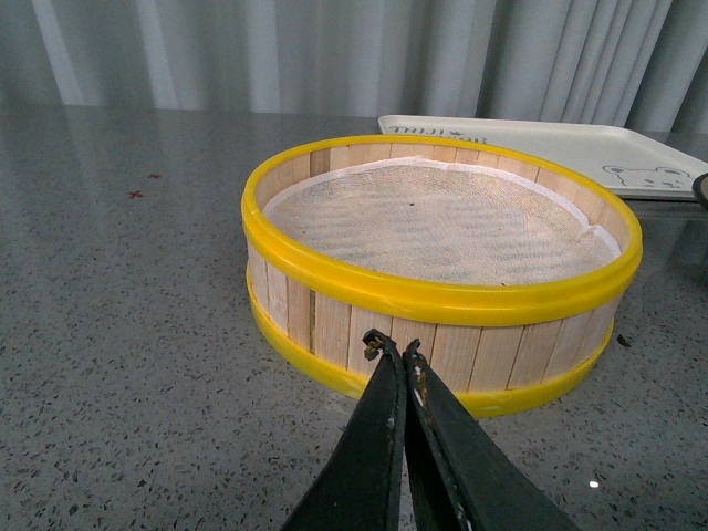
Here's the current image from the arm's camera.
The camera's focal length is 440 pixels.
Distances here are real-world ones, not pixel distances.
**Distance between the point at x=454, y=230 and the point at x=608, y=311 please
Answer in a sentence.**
The straight-line distance between the point at x=454, y=230 and the point at x=608, y=311 is 11.5cm.

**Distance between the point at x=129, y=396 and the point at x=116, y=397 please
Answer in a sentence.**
The straight-line distance between the point at x=129, y=396 and the point at x=116, y=397 is 0.6cm.

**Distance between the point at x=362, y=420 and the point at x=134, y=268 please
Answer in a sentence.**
The straight-line distance between the point at x=362, y=420 and the point at x=134, y=268 is 25.8cm.

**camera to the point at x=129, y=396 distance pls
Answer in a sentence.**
From the lens, the point at x=129, y=396 is about 19.4cm away.

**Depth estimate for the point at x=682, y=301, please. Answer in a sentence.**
From where the picture was taken, the point at x=682, y=301 is about 28.6cm away.

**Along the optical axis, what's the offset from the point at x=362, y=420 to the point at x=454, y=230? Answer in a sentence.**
In this image, the point at x=454, y=230 is behind the point at x=362, y=420 by roughly 21.6cm.

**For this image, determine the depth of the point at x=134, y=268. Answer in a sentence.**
The z-distance from the camera to the point at x=134, y=268 is 28.7cm.

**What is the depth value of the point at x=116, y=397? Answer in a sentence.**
Measured from the camera, the point at x=116, y=397 is 19.3cm away.

